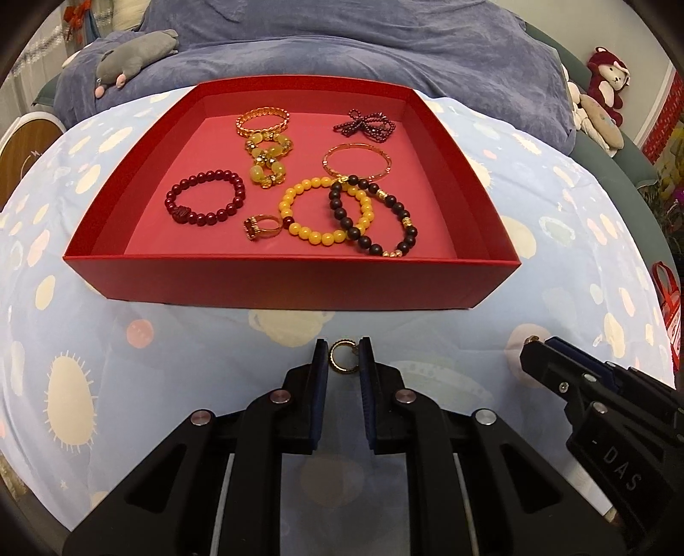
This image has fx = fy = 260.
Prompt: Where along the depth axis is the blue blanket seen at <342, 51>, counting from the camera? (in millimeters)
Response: 615 millimeters

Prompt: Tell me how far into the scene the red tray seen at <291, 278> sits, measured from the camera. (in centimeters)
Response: 10.7 centimeters

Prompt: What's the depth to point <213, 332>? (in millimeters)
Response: 125 millimeters

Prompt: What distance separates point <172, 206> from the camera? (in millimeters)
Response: 157 millimeters

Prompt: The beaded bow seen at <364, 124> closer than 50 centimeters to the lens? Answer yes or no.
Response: Yes

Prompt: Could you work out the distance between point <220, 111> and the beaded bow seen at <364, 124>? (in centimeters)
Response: 16.7 centimeters

